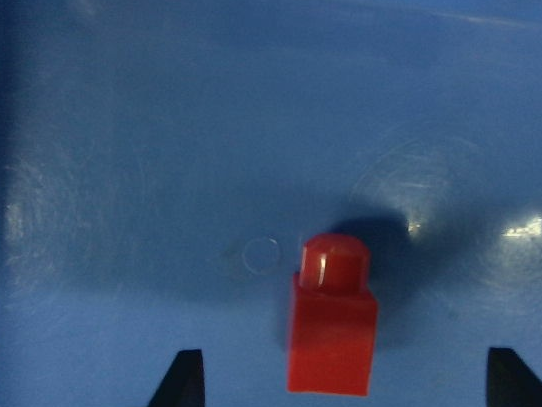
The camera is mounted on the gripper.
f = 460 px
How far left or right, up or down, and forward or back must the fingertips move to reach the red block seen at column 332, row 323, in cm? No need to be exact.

left 0, then up 1, then forward 1

